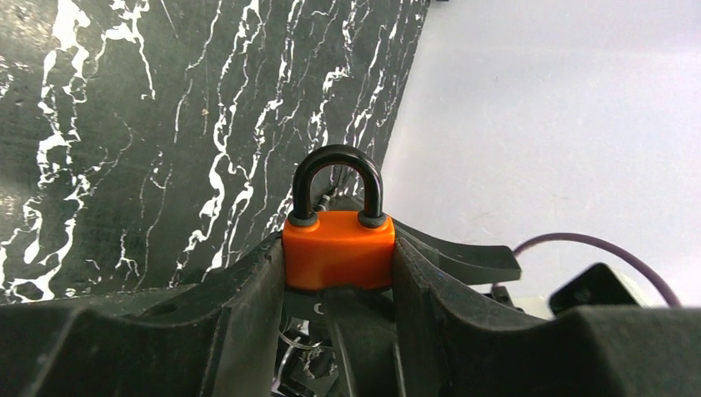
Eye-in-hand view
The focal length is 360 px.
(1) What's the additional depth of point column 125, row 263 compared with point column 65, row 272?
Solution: Relative to the camera, point column 125, row 263 is deeper than point column 65, row 272 by 3.7 cm.
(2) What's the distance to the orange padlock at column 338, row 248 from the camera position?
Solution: The orange padlock at column 338, row 248 appears at a camera distance of 13.1 cm.
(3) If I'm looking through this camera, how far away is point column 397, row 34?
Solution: Relative to the camera, point column 397, row 34 sits at a depth of 59.4 cm.
